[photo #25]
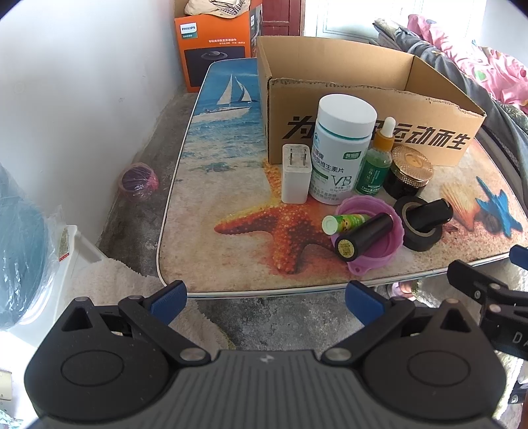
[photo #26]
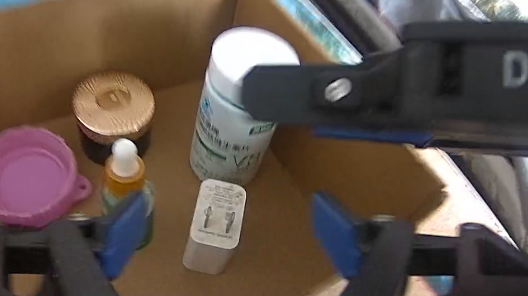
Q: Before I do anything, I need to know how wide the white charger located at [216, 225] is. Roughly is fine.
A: About 1 in.
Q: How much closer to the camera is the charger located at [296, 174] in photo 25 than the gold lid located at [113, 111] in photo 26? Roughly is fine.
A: 2 in.
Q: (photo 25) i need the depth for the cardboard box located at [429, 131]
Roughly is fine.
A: About 9 in.
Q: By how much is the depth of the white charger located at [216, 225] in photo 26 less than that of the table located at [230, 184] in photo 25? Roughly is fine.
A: 2 in.
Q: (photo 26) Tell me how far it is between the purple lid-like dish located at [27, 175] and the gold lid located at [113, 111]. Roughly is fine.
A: About 3 in.
